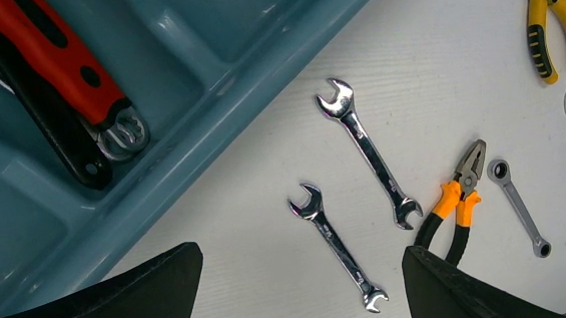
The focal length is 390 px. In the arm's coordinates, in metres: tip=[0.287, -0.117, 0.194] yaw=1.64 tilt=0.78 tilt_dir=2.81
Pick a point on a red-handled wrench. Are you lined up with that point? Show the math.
Red-handled wrench: pixel (70, 46)
Spot straight below the gripper: (230, 192)
Offset right in the picture: about -0.098 m
Offset up in the picture: about 0.096 m
Picture right, in the arm's axes = (cos(yaw), sin(yaw)) = (cos(1.64), sin(1.64)) = (-0.069, 0.998)
Picture up, in the arm's axes = (-sin(yaw), cos(yaw)) = (-0.998, -0.069)
Move = offset right * picture right + offset up * picture up = -0.098 * (-0.069, 0.998) + 0.096 * (-0.998, -0.069) = (-0.089, -0.104) m
New position = tip + move = (0.287, -0.117) + (-0.089, -0.104) = (0.198, -0.221) m
Distance to move = sqrt((-0.089)^2 + (-0.104)^2) = 0.137 m
Lined up (within 0.02 m)? 0.137 >= 0.02, so no
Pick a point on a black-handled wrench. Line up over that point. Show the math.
Black-handled wrench: pixel (50, 131)
Spot straight below the gripper: (230, 192)
Offset right in the picture: about -0.109 m
Offset up in the picture: about 0.047 m
Picture right, in the arm's axes = (cos(yaw), sin(yaw)) = (cos(1.64), sin(1.64)) = (-0.069, 0.998)
Picture up, in the arm's axes = (-sin(yaw), cos(yaw)) = (-0.998, -0.069)
Move = offset right * picture right + offset up * picture up = -0.109 * (-0.069, 0.998) + 0.047 * (-0.998, -0.069) = (-0.039, -0.112) m
New position = tip + move = (0.287, -0.117) + (-0.039, -0.112) = (0.248, -0.229) m
Distance to move = sqrt((-0.039)^2 + (-0.112)^2) = 0.119 m
Lined up before moving (within 0.02 m)? 0.119 >= 0.02, so no
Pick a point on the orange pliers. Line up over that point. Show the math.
Orange pliers: pixel (456, 197)
Spot straight below the gripper: (230, 192)
Offset right in the picture: about 0.206 m
Offset up in the picture: about -0.011 m
Picture right, in the arm's axes = (cos(yaw), sin(yaw)) = (cos(1.64), sin(1.64)) = (-0.069, 0.998)
Picture up, in the arm's axes = (-sin(yaw), cos(yaw)) = (-0.998, -0.069)
Move = offset right * picture right + offset up * picture up = 0.206 * (-0.069, 0.998) + (-0.011) * (-0.998, -0.069) = (-0.003, 0.206) m
New position = tip + move = (0.287, -0.117) + (-0.003, 0.206) = (0.284, 0.089) m
Distance to move = sqrt((-0.003)^2 + 0.206^2) = 0.206 m
Lined up before moving (within 0.02 m)? 0.206 >= 0.02, so no
